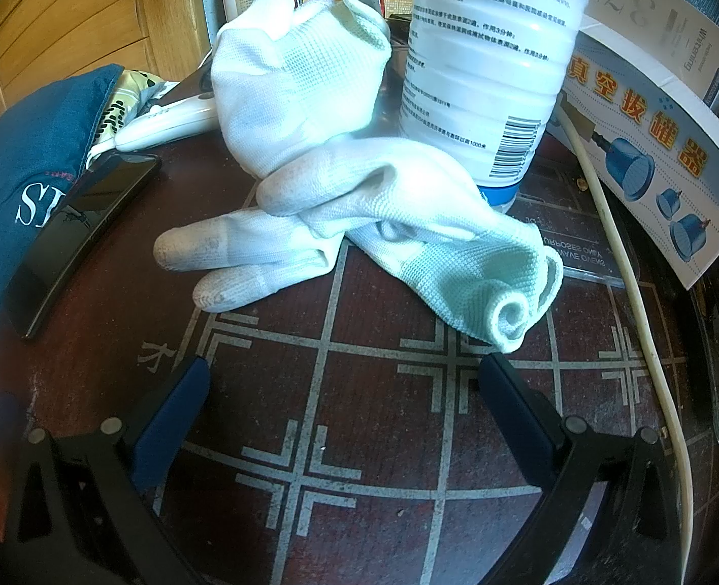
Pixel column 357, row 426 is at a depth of 102 millimetres.
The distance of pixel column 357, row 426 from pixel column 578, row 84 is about 243 millimetres.
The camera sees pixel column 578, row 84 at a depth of 139 millimetres.
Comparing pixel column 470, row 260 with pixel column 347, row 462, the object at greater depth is pixel column 470, row 260.
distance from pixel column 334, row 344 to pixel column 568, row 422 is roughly 86 millimetres
